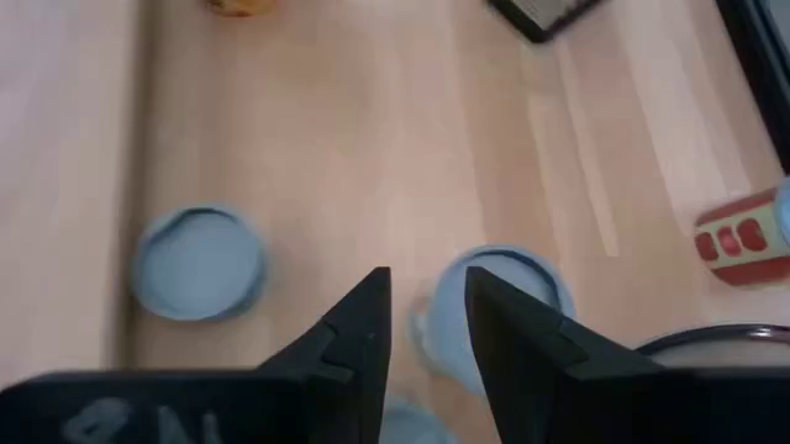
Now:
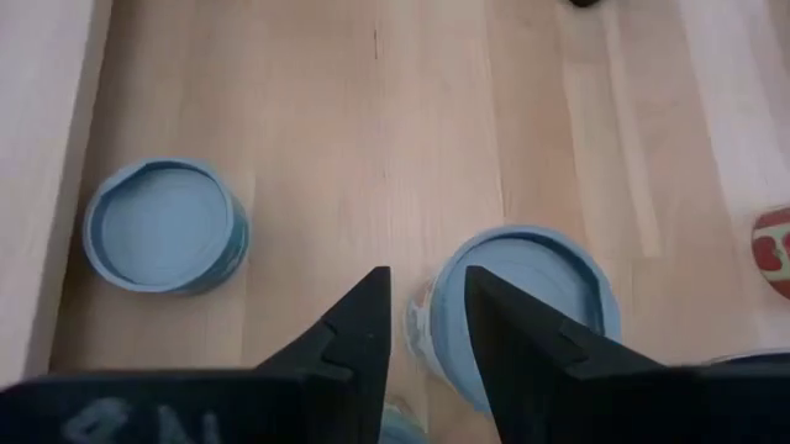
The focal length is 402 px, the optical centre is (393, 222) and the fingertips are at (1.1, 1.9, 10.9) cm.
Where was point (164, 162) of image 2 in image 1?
[196, 208]
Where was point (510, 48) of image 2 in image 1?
[480, 86]
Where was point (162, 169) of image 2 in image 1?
[195, 214]
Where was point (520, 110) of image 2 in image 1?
[492, 141]
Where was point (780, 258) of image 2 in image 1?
[717, 250]
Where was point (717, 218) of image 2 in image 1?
[666, 220]
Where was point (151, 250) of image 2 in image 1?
[191, 285]
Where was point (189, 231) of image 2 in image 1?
[221, 266]
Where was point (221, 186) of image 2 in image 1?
[244, 227]
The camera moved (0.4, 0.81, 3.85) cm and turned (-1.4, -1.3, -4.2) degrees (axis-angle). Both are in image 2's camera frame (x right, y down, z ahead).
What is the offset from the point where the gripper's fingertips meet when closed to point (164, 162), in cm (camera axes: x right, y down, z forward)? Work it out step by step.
In image 1: (196, 208)
Lens distortion: small
Without the rotation = (196, 208) rotated by (1.4, 1.3, 4.2) degrees = (209, 184)
Shift in x = 209 - 164 = 45 px
Pixels from centre = 209 - 393 = -184 px
Depth = (focal length × move right - pixels from centre × move ahead) / shift = (402 × 0.4 - (-184) × 3.85) / 45 = (160.8 - (-708.4)) / 45 = 869.2 / 45 = 19.3 cm
Right of the camera = (x - centre x) × depth / focal length = (164 - 393) × 19.3 / 402 = -11.0 cm
Down from the camera = (y - centre y) × depth / focal length = (162 - 222) × 19.3 / 402 = -2.9 cm
Offset = (right, down, depth) - fingertips = (-11.0, -2.9, 19.3) - (1.1, 1.9, 10.9) = (-12.1, -4.8, 8.4) cm
If I closed now, would that point be between the fingertips? no
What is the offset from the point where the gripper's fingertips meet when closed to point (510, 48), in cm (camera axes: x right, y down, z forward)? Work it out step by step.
In image 1: (480, 86)
Lens distortion: small
Without the rotation = (480, 86) rotated by (1.4, 1.3, 4.2) degrees = (501, 81)
Shift in y = 81 - 48 = 33 px
Pixels from centre = 81 - 222 = -141 px
Depth = (focal length × move down - pixels from centre × move ahead) / shift = (402 × 0.81 - (-141) × 3.85) / 33 = (325.62 - (-542.85)) / 33 = 868.47 / 33 = 26.3 cm
Right of the camera = (x - centre x) × depth / focal length = (510 - 393) × 26.3 / 402 = 7.7 cm
Down from the camera = (y - centre y) × depth / focal length = (48 - 222) × 26.3 / 402 = -11.4 cm
Offset = (right, down, depth) - fingertips = (7.7, -11.4, 26.3) - (1.1, 1.9, 10.9) = (6.6, -13.3, 15.4) cm
If I closed now, would that point be between the fingertips? no
